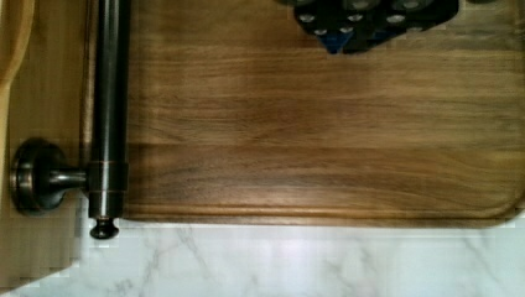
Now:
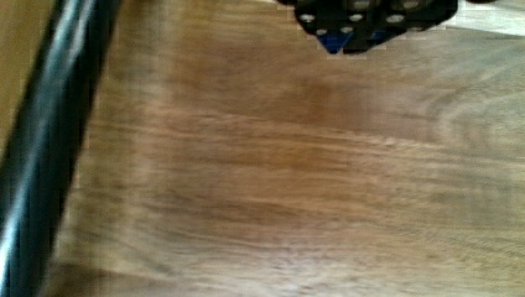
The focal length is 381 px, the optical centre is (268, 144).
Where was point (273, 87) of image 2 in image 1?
[225, 25]
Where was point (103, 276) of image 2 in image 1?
[146, 146]
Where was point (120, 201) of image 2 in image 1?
[146, 105]
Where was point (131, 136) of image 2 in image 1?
[145, 67]
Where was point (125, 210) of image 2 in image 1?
[150, 111]
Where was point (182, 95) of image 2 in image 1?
[170, 38]
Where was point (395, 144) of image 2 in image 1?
[302, 52]
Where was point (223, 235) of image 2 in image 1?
[208, 117]
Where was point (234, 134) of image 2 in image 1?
[206, 58]
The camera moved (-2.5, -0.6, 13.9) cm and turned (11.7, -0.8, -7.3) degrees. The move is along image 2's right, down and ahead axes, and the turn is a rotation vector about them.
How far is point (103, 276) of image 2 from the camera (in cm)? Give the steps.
Same point in image 1: (146, 146)
Lens distortion: small
Without the rotation = (146, 146) rotated by (-11.7, 0.8, 7.3) degrees = (145, 209)
Disparity in y = 209 - 276 = -67 px
Pixels from centre = 209 - 144 = 65 px
Depth = (focal length * move down - pixels from centre * move ahead) / disparity = (381 * (-0.6) - 65 * 13.9) / (-67) = (-228.6 - 903.5) / (-67) = -1132.1 / (-67) = 16.9 cm
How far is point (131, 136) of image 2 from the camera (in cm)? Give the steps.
Same point in image 1: (145, 67)
Lens distortion: small
Without the rotation = (145, 67) rotated by (-11.7, 0.8, 7.3) degrees = (159, 132)
Disparity in x = 159 - 131 = 28 px
Pixels from centre = 159 - 268 = -109 px
Depth = (focal length * move right - pixels from centre * move ahead) / disparity = (381 * (-2.5) - (-109) * 13.9) / 28 = (-952.5 - (-1515.1)) / 28 = 562.6 / 28 = 20.1 cm
